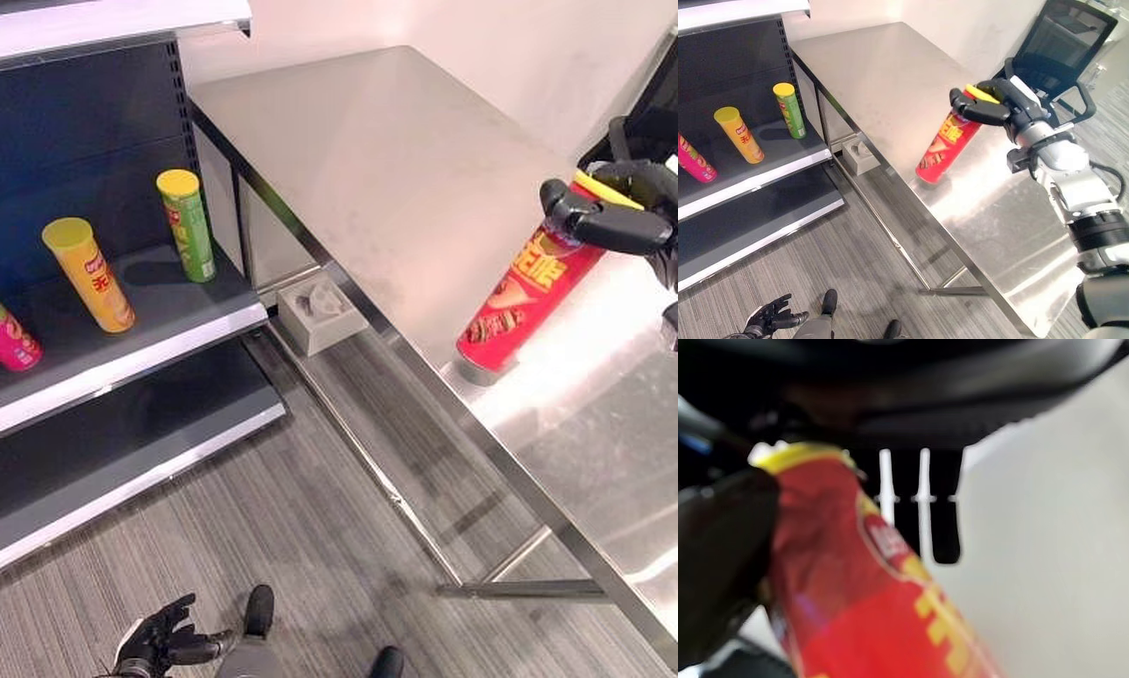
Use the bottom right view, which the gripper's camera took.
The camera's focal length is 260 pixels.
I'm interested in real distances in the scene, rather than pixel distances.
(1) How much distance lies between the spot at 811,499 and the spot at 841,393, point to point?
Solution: roughly 3.6 cm
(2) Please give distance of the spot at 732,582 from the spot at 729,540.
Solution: Roughly 1.3 cm.
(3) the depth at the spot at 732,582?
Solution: 6.8 cm.
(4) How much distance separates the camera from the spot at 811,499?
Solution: 7.8 cm, roughly.
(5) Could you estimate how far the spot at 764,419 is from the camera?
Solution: The depth is 6.2 cm.
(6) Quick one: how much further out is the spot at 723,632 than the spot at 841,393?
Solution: by 2.2 cm
